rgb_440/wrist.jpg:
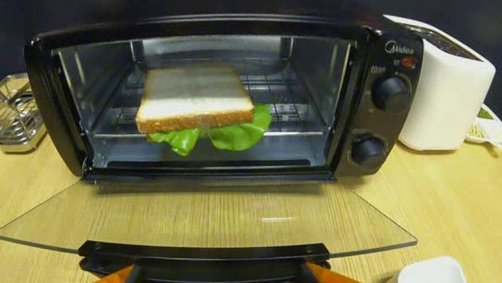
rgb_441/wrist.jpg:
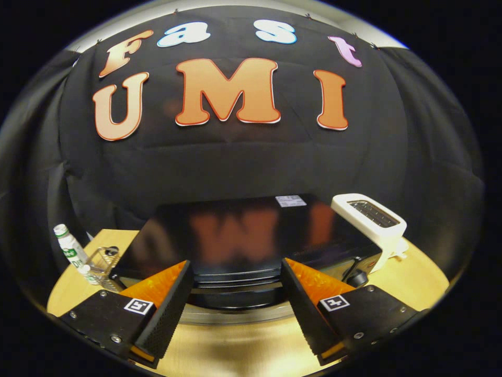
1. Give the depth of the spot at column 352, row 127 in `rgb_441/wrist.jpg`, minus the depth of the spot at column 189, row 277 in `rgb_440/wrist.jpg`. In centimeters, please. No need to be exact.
46cm
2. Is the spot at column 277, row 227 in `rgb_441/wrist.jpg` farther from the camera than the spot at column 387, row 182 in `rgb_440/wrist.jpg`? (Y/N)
N
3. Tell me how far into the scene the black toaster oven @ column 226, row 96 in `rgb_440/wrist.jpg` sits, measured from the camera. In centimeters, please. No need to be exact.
~27cm
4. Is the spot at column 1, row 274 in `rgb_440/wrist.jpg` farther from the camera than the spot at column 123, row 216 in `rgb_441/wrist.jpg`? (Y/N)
N
